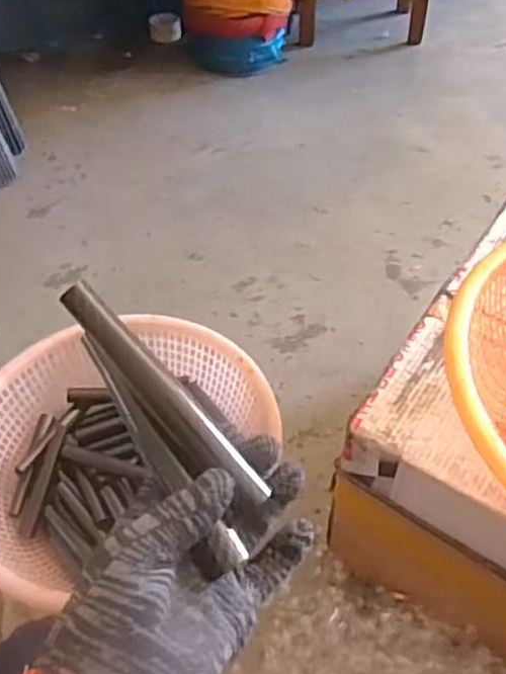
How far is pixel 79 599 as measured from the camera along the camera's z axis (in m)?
0.32

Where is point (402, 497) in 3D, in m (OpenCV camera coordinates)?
(0.152, 0.162, 0.713)

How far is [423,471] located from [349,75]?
4.115ft

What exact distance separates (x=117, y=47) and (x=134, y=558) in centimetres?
165.5

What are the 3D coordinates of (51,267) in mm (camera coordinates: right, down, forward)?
(-363, -126, 1249)

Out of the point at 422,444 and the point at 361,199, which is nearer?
the point at 422,444

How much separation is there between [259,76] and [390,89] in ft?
1.05

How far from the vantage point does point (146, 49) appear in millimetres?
1726

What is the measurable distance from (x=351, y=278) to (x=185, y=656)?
93.7 cm

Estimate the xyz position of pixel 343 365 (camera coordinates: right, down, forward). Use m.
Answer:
(0.145, 0.045, 1.107)

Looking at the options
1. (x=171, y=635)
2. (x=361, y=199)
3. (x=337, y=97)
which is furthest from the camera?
(x=337, y=97)

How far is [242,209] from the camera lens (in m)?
1.34

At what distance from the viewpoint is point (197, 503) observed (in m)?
0.34

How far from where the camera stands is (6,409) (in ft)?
3.13

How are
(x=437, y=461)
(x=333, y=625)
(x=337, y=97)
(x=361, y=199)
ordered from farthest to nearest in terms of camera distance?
(x=337, y=97) > (x=361, y=199) > (x=333, y=625) > (x=437, y=461)

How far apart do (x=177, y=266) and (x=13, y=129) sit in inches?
20.87

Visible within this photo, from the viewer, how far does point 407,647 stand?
77.7 cm

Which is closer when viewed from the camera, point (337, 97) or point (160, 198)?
point (160, 198)

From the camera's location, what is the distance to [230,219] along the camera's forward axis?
1332 millimetres

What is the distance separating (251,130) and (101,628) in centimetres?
133.6

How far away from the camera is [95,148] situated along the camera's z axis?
1.48m

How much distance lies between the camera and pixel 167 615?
331 mm
